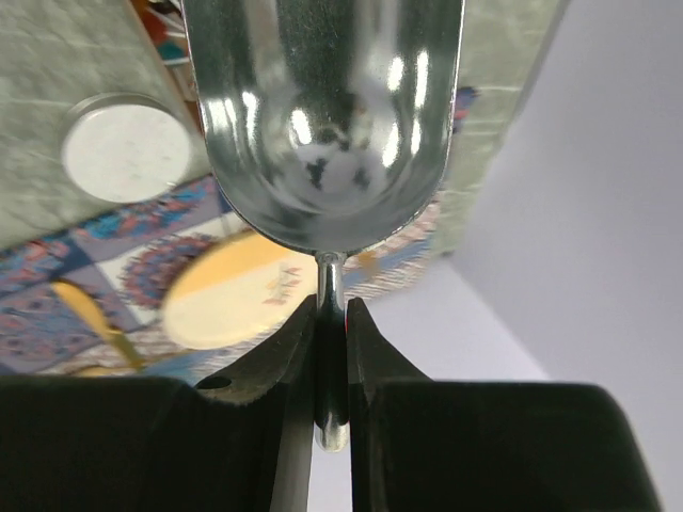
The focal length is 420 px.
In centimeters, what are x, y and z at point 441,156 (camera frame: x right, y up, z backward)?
(2.7, 2.9, -12.4)

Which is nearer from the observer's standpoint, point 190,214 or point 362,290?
point 190,214

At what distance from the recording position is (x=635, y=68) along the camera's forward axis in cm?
41.2

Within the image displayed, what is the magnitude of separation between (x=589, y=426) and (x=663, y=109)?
493 mm

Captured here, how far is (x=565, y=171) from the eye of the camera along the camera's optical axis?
525 mm

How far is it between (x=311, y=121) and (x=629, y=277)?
0.514 metres

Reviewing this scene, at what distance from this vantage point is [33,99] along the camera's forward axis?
0.819ft

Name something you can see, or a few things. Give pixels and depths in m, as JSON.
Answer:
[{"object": "metal scoop", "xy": [326, 118], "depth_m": 0.118}]

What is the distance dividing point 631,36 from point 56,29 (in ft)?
1.577

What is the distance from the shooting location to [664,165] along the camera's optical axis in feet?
1.376

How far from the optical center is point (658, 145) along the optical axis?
0.417 m

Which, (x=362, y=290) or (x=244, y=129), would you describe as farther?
(x=362, y=290)

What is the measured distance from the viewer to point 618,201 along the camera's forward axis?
475 mm

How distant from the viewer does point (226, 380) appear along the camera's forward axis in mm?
75

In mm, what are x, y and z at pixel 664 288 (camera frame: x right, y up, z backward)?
(348, -38, -460)

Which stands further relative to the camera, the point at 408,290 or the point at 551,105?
the point at 408,290

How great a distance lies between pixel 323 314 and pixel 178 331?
0.412 meters

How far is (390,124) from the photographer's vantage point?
11.8cm
